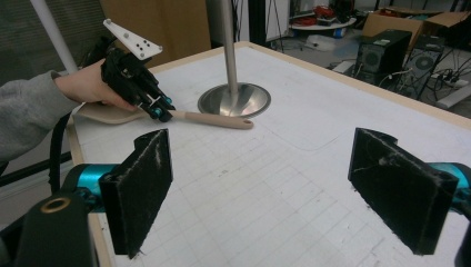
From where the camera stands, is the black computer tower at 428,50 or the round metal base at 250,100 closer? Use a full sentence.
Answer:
Between the black computer tower at 428,50 and the round metal base at 250,100, the lens is nearest to the round metal base.
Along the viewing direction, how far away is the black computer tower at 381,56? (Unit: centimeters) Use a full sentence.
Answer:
In camera coordinates, the black computer tower at 381,56 has a depth of 159cm.
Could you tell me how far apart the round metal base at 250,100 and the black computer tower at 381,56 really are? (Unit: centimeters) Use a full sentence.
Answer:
The distance from the round metal base at 250,100 to the black computer tower at 381,56 is 153cm.
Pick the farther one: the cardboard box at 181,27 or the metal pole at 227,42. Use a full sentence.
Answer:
Of the pair the cardboard box at 181,27 and the metal pole at 227,42, the one farther out is the cardboard box.
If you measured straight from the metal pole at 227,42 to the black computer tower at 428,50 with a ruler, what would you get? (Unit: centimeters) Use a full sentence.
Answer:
distance from the metal pole at 227,42 to the black computer tower at 428,50 is roughly 160cm
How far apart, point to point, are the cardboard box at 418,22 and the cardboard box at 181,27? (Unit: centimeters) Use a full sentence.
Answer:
Measured point to point, the cardboard box at 418,22 and the cardboard box at 181,27 are 216cm apart.
